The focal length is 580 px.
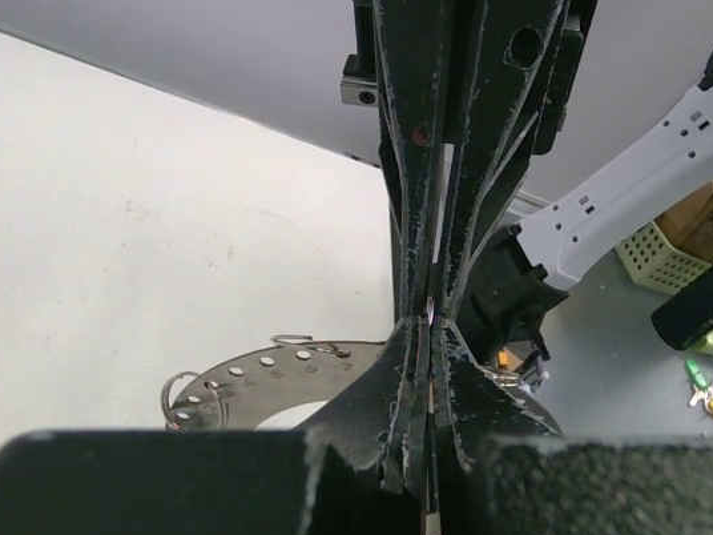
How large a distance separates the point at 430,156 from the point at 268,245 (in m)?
0.444

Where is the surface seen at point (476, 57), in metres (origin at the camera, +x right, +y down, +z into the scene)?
(0.031, -0.053, 0.143)

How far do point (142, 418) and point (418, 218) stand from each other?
1.128 feet

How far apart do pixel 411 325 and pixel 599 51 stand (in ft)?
2.209

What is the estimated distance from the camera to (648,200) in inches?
17.26

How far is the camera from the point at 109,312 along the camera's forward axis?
0.474 m

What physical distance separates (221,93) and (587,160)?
0.503 meters

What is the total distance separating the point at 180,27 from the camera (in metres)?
0.648

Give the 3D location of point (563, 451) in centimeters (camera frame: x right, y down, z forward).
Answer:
(1.2, 1.0, 3.2)

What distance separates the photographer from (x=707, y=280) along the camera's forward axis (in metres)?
0.716

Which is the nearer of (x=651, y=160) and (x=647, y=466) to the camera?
(x=647, y=466)

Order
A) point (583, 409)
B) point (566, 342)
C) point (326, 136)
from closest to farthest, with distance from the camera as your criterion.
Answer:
point (583, 409)
point (566, 342)
point (326, 136)

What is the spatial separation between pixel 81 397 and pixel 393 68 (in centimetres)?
36.7

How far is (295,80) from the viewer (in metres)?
0.696

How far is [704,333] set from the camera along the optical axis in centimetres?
74.3

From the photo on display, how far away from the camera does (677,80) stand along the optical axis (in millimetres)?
704

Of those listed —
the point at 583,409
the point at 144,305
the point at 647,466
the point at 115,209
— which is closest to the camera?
the point at 647,466

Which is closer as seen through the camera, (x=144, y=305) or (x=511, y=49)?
(x=511, y=49)

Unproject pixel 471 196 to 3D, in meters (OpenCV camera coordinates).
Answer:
(0.031, -0.019, 0.151)

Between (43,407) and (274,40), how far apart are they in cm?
44.3

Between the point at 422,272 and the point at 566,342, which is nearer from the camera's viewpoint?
the point at 422,272

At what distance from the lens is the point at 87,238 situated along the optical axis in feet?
1.662

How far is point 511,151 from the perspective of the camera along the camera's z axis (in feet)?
0.521
